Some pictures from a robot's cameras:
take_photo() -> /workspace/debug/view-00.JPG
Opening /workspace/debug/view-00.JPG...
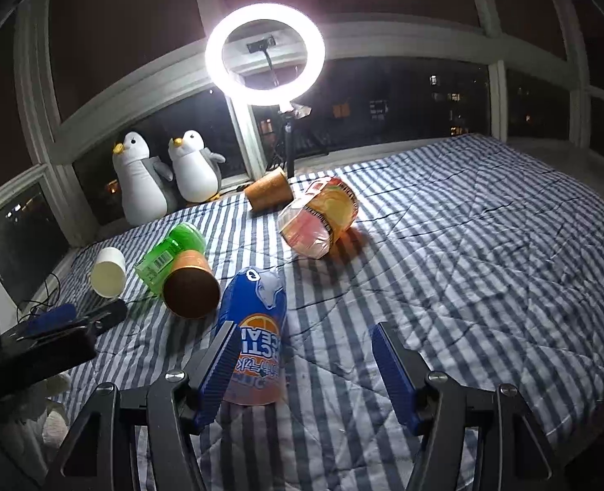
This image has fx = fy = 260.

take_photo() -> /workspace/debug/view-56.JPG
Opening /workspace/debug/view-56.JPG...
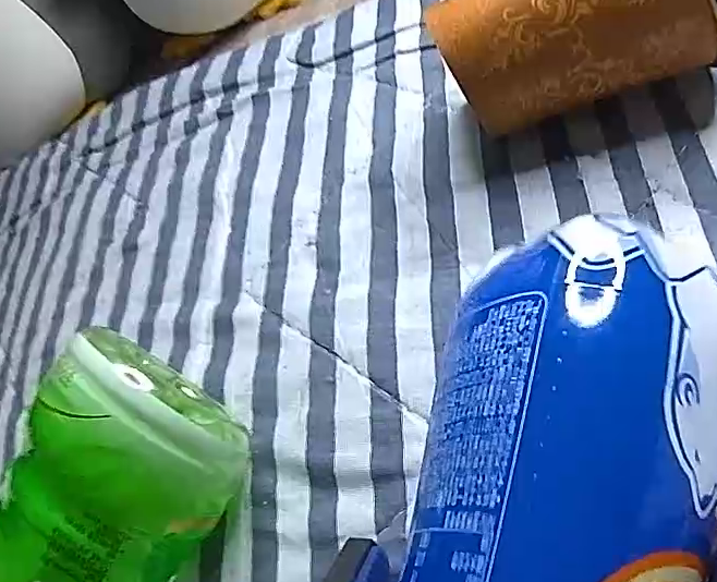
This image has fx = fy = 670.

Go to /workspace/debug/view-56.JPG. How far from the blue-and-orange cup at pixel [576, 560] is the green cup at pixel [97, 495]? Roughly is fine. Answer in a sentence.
The real-world distance between the green cup at pixel [97, 495] and the blue-and-orange cup at pixel [576, 560] is approximately 127 millimeters.
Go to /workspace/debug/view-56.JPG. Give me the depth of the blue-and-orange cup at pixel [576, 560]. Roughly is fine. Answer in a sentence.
From where the picture was taken, the blue-and-orange cup at pixel [576, 560] is about 93 millimeters away.
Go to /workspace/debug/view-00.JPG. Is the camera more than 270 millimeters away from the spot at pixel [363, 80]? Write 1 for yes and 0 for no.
1
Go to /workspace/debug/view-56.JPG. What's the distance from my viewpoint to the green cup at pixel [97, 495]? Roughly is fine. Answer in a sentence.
The camera is separated from the green cup at pixel [97, 495] by 164 millimeters.
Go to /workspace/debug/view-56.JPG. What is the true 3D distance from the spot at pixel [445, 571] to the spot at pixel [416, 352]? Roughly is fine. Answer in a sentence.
The distance of the spot at pixel [445, 571] from the spot at pixel [416, 352] is about 107 millimeters.
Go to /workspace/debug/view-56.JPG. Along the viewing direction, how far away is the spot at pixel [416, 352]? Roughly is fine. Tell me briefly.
The depth of the spot at pixel [416, 352] is 206 millimeters.
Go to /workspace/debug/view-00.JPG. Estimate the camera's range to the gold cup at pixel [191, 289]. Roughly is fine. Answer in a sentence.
The picture puts the gold cup at pixel [191, 289] at a depth of 306 millimeters.
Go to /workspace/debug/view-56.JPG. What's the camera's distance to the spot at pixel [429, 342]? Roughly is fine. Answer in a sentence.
The spot at pixel [429, 342] lies at roughly 206 millimeters from the camera.
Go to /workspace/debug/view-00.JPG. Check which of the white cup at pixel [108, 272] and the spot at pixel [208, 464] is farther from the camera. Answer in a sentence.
Depth comparison of the white cup at pixel [108, 272] and the spot at pixel [208, 464]: the farther is the white cup at pixel [108, 272].
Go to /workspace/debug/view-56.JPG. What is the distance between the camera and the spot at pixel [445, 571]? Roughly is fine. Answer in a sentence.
The spot at pixel [445, 571] appears at a camera distance of 102 millimeters.
